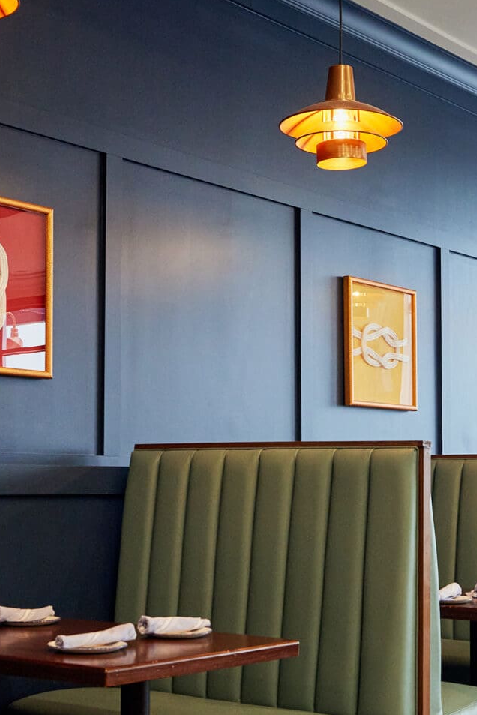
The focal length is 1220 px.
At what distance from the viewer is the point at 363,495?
11.4 feet

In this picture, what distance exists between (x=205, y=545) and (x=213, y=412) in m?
1.06

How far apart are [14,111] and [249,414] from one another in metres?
1.57

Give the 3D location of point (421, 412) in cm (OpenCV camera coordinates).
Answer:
(92, 28, 609)

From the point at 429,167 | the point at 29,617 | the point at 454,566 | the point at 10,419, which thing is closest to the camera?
the point at 29,617

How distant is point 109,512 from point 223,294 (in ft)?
3.60

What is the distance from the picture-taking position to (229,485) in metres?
3.82

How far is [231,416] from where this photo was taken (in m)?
4.91

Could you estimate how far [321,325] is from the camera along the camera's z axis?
5455 mm

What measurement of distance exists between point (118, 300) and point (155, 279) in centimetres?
23

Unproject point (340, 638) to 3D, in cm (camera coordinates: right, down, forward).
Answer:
(29, 79, 340)

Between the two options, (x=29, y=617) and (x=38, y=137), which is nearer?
(x=29, y=617)

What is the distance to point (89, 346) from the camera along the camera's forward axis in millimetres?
4347

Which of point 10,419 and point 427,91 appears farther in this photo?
point 427,91

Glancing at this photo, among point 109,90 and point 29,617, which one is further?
point 109,90

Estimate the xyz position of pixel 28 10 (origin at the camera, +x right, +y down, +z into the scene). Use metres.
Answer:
(-0.71, -1.18, 4.25)

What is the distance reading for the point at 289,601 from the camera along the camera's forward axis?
11.6 ft

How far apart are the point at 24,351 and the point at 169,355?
0.74m

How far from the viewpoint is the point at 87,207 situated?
4.39 metres

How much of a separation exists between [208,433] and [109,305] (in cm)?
70

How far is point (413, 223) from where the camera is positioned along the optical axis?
6.12 meters

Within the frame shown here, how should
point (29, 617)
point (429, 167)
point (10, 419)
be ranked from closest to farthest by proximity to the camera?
1. point (29, 617)
2. point (10, 419)
3. point (429, 167)

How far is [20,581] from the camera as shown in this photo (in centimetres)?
400
